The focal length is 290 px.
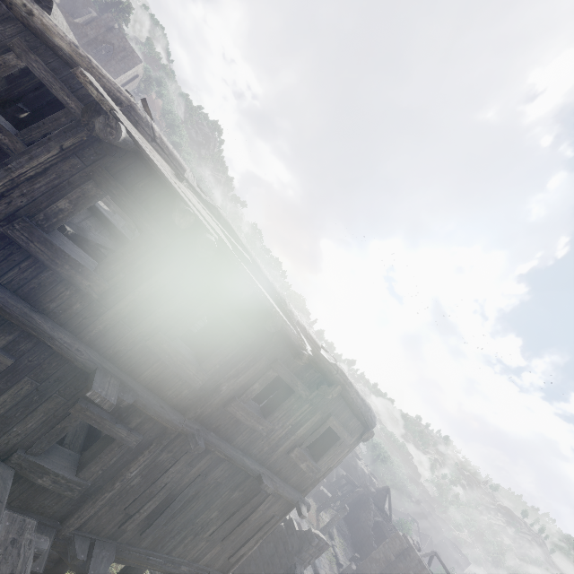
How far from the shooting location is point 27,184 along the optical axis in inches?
141

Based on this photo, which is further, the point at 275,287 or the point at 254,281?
the point at 275,287

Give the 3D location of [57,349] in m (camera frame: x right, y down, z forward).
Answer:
(-3.33, 0.91, 4.17)

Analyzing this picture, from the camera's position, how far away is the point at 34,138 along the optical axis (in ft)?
16.8

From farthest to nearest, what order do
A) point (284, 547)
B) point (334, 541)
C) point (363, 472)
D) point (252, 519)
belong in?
point (363, 472) → point (334, 541) → point (284, 547) → point (252, 519)

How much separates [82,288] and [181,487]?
15.2 ft

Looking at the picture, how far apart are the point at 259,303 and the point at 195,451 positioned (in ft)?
11.6

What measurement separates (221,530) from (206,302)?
591 centimetres

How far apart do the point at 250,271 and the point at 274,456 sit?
4.70 m

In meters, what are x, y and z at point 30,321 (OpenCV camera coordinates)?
(-3.50, 0.47, 3.92)

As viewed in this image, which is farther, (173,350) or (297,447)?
(297,447)

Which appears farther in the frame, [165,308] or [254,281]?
[165,308]

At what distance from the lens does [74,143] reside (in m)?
3.64

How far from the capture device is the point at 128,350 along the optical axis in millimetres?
4730

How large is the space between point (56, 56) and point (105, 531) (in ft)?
28.7

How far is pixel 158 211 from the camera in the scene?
4.30m

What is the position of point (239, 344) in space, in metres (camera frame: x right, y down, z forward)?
(-0.92, 1.11, 5.52)

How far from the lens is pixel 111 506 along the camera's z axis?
5.45m

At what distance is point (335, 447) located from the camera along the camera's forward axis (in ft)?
24.9

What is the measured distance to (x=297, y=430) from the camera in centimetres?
689

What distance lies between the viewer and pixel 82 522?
17.3 feet

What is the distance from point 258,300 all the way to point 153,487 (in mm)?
4372

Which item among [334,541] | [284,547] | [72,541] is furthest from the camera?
[334,541]
